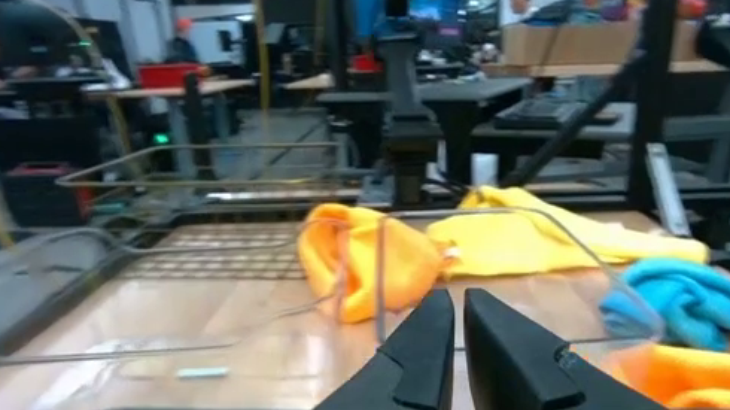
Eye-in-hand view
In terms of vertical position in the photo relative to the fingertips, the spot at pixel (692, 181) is further up.
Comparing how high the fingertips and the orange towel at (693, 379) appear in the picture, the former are higher.
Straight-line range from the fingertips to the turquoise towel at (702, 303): 386mm.
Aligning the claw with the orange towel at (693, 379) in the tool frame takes 164mm to the right and 132mm down.
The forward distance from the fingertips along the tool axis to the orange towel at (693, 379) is 156mm.
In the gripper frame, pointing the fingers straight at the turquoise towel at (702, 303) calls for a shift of 236mm to the right and 139mm down.
